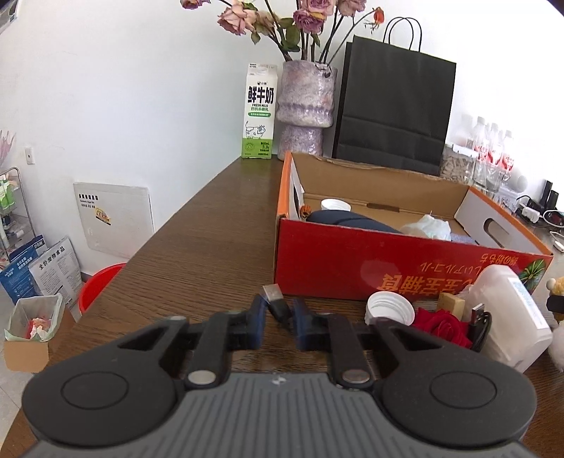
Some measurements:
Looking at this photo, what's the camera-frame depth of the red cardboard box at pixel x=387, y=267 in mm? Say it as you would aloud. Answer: one hundred ninety-four millimetres
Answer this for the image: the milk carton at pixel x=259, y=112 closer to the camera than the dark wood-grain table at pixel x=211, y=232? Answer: no
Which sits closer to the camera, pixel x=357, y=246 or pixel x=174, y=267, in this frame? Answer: pixel x=357, y=246
